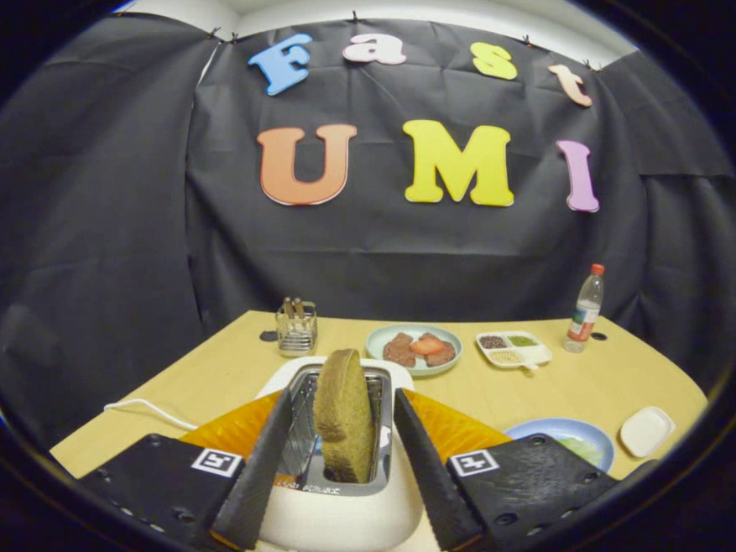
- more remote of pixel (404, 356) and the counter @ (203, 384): pixel (404, 356)
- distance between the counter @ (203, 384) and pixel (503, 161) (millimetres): 1043
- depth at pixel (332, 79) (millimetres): 677
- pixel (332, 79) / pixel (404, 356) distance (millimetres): 987
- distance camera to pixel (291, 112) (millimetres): 711
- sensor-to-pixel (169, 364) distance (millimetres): 628
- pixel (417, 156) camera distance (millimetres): 746
